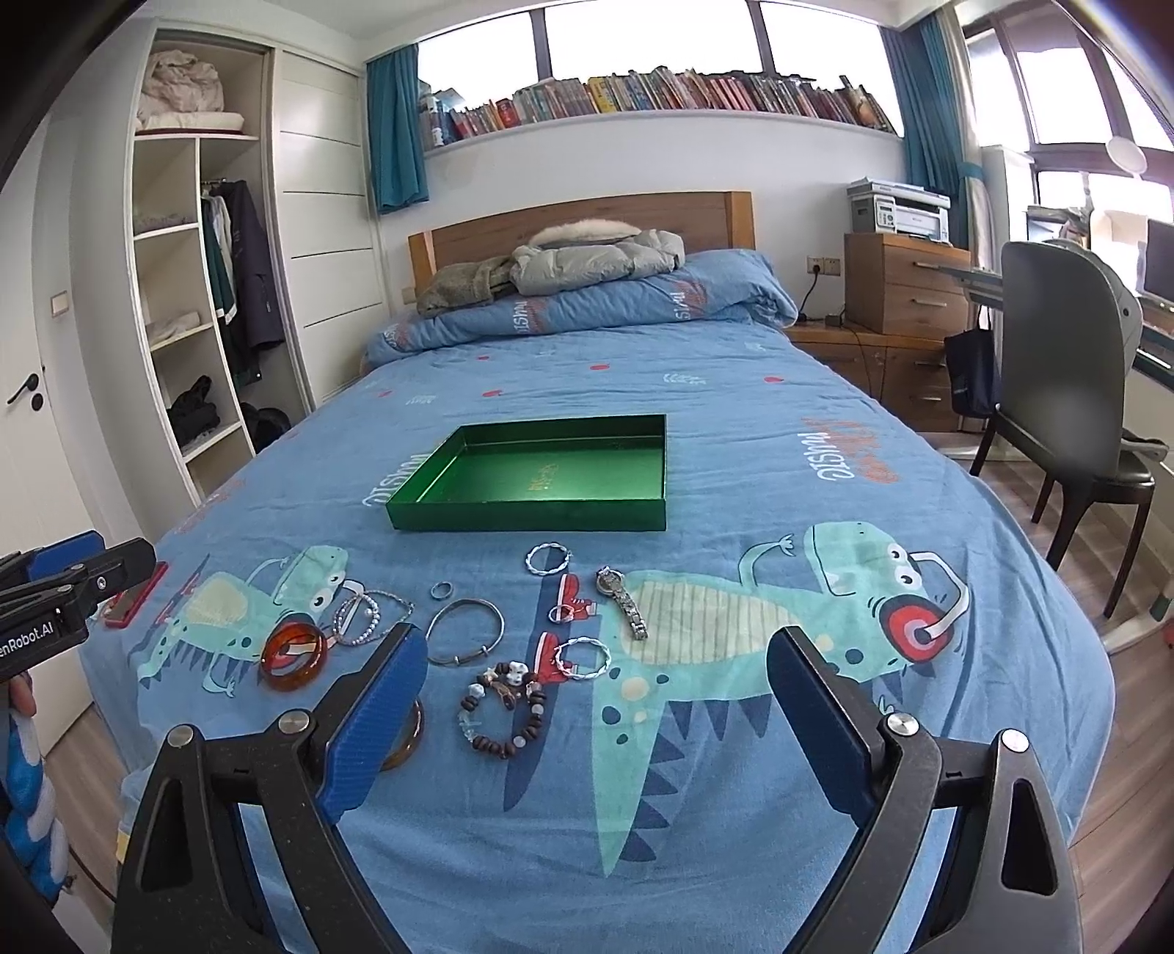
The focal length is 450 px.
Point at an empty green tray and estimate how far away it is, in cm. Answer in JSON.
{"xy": [412, 514], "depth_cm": 45.8}
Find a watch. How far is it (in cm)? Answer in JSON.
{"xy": [622, 602], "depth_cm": 35.3}
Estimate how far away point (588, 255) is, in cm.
139.3
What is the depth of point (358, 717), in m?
0.07
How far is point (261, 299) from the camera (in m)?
1.20
